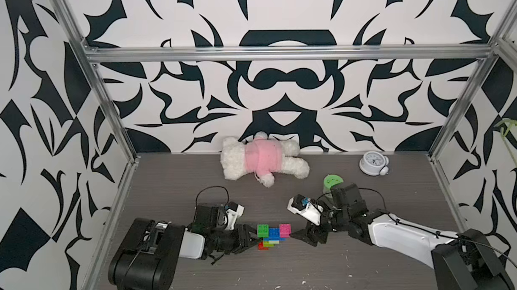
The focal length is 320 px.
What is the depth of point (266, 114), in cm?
114.4
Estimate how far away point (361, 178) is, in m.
1.18
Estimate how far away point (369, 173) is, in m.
1.16
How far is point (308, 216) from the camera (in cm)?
81.1
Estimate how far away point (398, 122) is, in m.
1.18
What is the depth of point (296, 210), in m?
0.81
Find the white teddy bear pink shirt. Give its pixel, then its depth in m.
(263, 156), 1.095 m
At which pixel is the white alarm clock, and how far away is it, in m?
(373, 162), 1.160 m
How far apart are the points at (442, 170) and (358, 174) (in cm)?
35.8
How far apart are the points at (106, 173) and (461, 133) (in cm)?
125.4
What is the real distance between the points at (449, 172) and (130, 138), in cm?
120.9
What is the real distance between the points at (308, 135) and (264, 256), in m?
0.51
